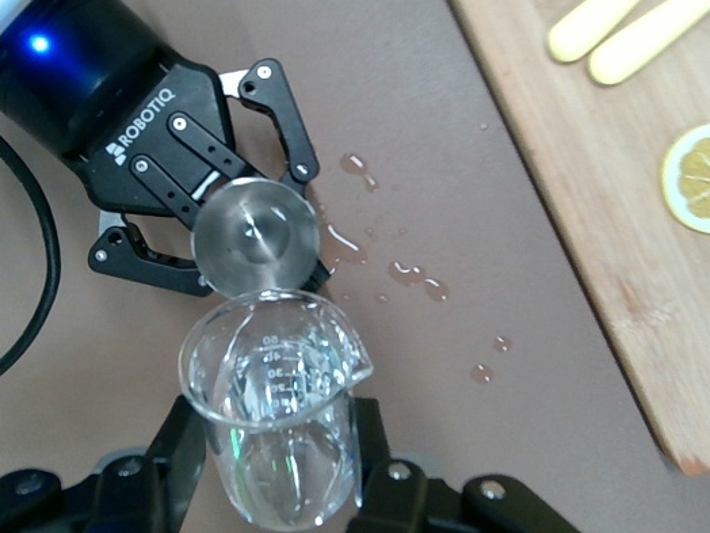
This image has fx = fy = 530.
### What gripper opening do I need for the cup @ (274, 361), in centimeters? A rough figure will do. Tell me briefly.
roughly 5 cm

### The wooden cutting board @ (665, 284) and the cup @ (274, 361): distance, in centimeters? A rough figure will do. Tell me briefly.
About 24 cm apart.

